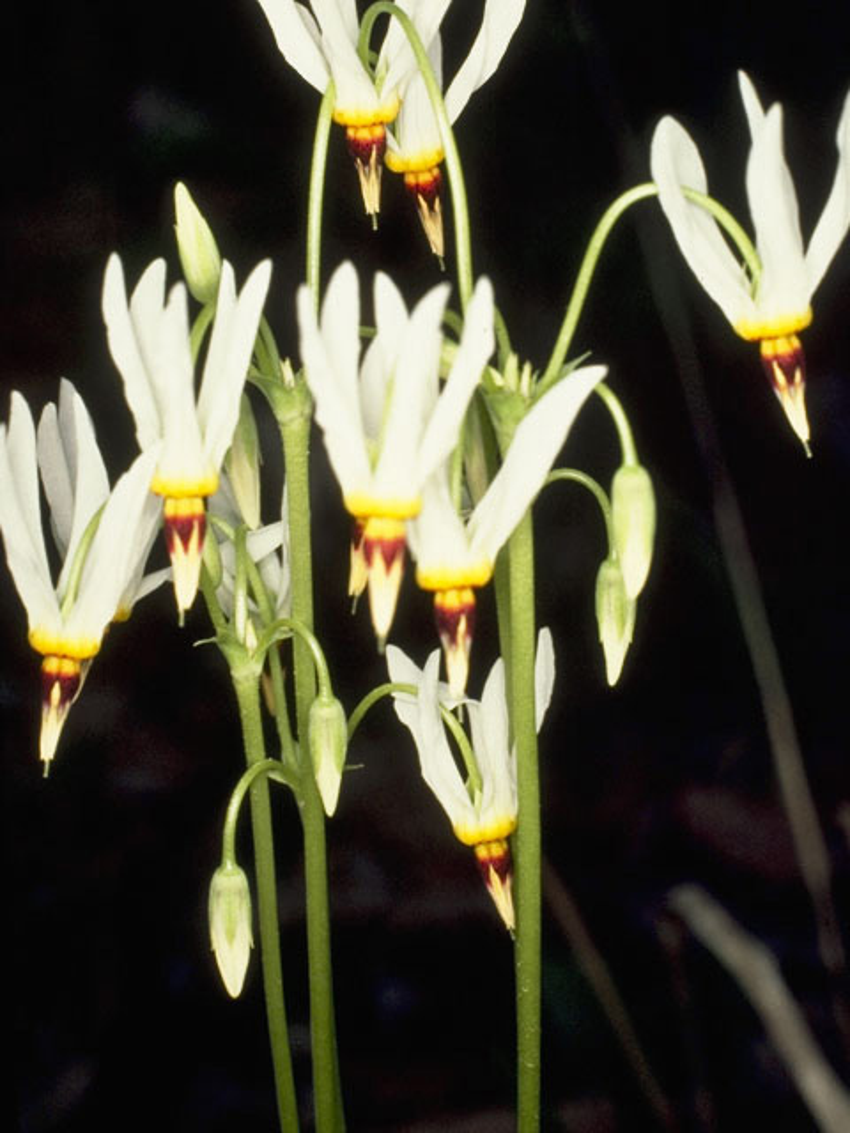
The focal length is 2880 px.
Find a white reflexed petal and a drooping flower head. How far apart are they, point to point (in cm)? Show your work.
White reflexed petal: at (335, 385), depth ≈ 20.0 cm
Drooping flower head: at (386, 409), depth ≈ 20.1 cm
Offset across the image ≈ 0.4 cm
Depth offset = 20.1 - 20.0 = 0.1 cm
Total distance = sqrt(offset across the image^2 + depth offset^2) = sqrt(0.4^2 + 0.1^2) = 0.4 cm
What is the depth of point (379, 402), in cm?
20.7
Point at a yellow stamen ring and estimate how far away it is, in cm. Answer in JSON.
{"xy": [774, 326], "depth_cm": 21.6}
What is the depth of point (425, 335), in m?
0.20
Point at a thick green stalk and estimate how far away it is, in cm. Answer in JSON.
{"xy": [525, 824], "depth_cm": 21.7}
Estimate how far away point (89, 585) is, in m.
0.22
